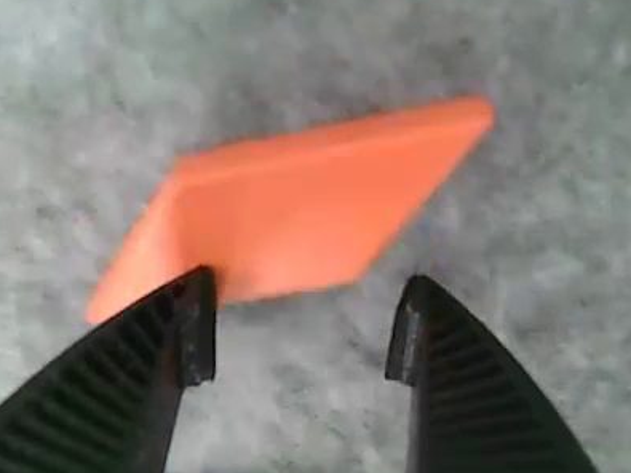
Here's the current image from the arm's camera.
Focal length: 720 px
the spot at <574, 365> camera depth:
136 mm.
camera-nearest of the spot at <173, 464> and the spot at <192, 341>:
The spot at <192, 341>.
camera-to-spot at <625, 445> distance:
148 mm.
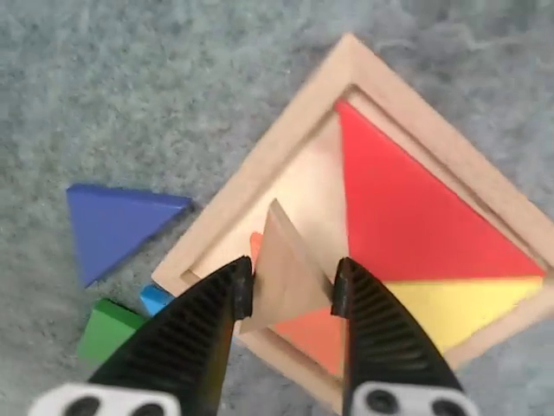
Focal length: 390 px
the spot at <74, 199> camera depth:
153 mm.
camera-nearest of the spot at <498, 73> and the spot at <106, 290>:
The spot at <498, 73>.
camera-to-spot at <149, 125> distance:
146 mm.
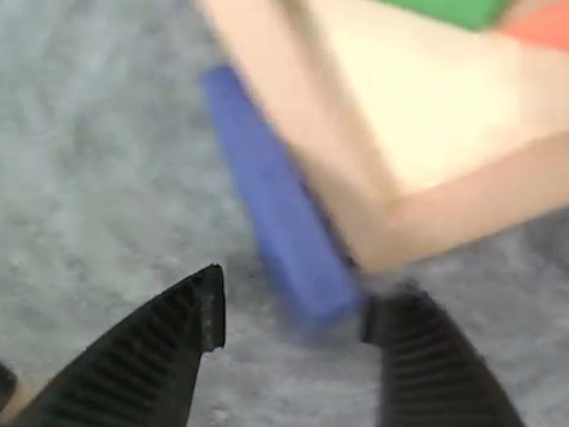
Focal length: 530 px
the spot at <173, 72> camera depth:
95 mm.
camera-nearest of the spot at <332, 331> and the spot at <94, 41>:
The spot at <94, 41>.
camera-to-spot at <88, 379> distance:
89 mm.
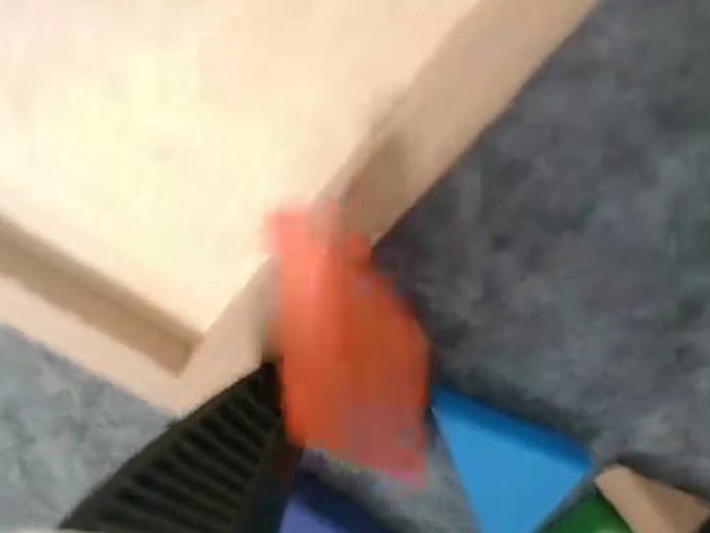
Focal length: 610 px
the spot at <227, 463> camera depth:
92 mm.
camera-nearest of the spot at <130, 353> and the spot at <469, 522>:
The spot at <130, 353>.
camera-to-spot at <107, 183> distance:
100 mm.
